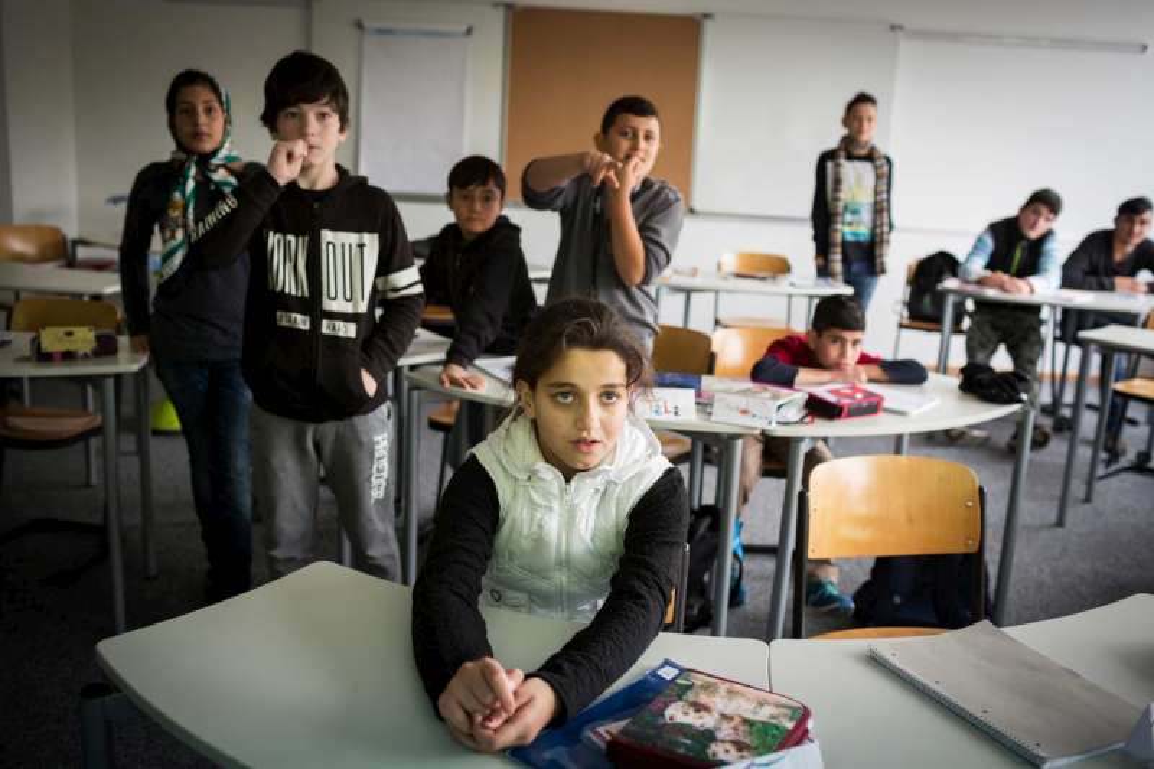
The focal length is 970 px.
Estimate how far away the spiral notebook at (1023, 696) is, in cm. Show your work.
Edge pixels: (910, 637), (1115, 750)
Physical size ≈ 28.0 cm
Size in pixels = √((1115 - 910)² + (750 - 637)²) = 234 px
Depth = focal length × physical size / size in pixels = 970 × 28.0 / 234 = 116.1 cm
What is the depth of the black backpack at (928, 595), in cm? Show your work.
Edge pixels: (852, 596), (987, 590)
Physical size ≈ 32.4 cm
Size in pixels = √((987 - 852)² + (596 - 590)²) = 135 px
Depth = focal length × physical size / size in pixels = 970 × 32.4 / 135 = 232.8 cm
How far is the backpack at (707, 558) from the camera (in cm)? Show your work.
Edge pixels: (711, 504), (707, 626)
Physical size ≈ 31.8 cm
Size in pixels = √((711 - 707)² + (626 - 504)²) = 122 px
Depth = focal length × physical size / size in pixels = 970 × 31.8 / 122 = 252.8 cm
